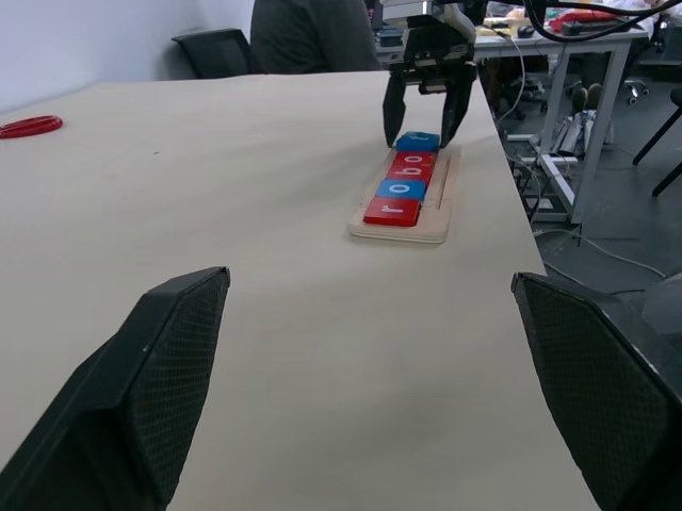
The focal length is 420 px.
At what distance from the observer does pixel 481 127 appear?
0.427 metres

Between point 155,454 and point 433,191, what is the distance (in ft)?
0.857

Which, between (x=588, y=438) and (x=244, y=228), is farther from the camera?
(x=244, y=228)

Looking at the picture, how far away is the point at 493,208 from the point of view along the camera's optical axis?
0.920 ft

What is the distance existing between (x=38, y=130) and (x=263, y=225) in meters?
0.476

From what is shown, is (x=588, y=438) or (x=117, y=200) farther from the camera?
(x=117, y=200)

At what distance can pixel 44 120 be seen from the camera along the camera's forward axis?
0.578 metres

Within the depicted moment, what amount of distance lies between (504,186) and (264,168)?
0.203 meters

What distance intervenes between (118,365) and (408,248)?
0.657 ft

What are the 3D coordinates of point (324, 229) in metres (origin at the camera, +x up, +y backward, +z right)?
(0.018, -0.275, -0.011)

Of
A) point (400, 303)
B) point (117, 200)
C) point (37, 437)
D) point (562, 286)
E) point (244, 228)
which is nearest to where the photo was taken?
point (37, 437)

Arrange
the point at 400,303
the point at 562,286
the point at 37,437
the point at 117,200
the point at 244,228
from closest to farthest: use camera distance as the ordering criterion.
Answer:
the point at 37,437
the point at 562,286
the point at 400,303
the point at 244,228
the point at 117,200

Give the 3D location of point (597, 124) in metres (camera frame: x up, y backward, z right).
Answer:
(0.514, -1.592, 0.990)

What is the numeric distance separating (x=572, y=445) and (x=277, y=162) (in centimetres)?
35.0

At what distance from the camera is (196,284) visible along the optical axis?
83 mm

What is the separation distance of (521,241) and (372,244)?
8.7 cm

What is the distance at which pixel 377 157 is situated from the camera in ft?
1.247

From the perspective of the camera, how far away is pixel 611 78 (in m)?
1.508

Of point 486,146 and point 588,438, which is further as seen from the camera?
point 486,146

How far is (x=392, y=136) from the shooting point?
39.2cm

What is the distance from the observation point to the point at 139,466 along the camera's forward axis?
61 millimetres

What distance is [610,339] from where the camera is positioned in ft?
0.217

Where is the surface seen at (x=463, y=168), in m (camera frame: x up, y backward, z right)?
(0.072, -0.340, 0.100)
